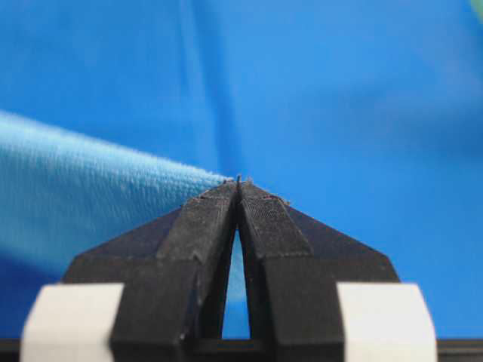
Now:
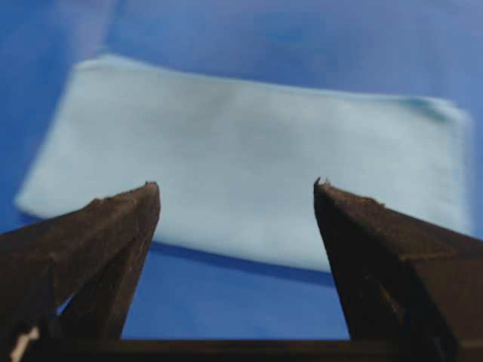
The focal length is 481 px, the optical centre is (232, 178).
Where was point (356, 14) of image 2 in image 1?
[102, 0]
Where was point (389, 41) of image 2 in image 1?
[136, 24]
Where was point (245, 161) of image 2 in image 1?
out of view
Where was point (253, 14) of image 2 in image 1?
out of view
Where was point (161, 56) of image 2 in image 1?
out of view
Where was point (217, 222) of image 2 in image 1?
out of view
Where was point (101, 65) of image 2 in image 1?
out of view
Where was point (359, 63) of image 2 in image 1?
[107, 55]
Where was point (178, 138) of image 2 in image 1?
out of view
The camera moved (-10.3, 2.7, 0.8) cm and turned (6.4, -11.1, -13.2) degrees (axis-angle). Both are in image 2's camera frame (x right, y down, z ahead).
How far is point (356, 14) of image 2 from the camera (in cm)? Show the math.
Same point in image 1: (102, 0)
Lens distortion: small
Without the rotation = (102, 0) rotated by (-6.4, 11.1, 13.2) degrees = (235, 49)
Disparity in x = 235 - 356 = -121 px
Pixels from centre = 235 - 232 = 3 px
Depth = (focal length * move right - pixels from centre * move ahead) / disparity = (481 * (-10.3) - 3 * 0.8) / (-121) = (-4954.3 - 2.4) / (-121) = -4956.7 / (-121) = 41.0 cm
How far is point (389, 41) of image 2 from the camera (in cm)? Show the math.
Same point in image 1: (136, 24)
Lens distortion: small
Without the rotation = (136, 24) rotated by (-6.4, 11.1, 13.2) degrees = (261, 76)
Disparity in x = 261 - 389 = -128 px
Pixels from centre = 261 - 232 = 29 px
Depth = (focal length * move right - pixels from centre * move ahead) / disparity = (481 * (-10.3) - 29 * 0.8) / (-128) = (-4954.3 - 23.2) / (-128) = -4977.5 / (-128) = 38.9 cm
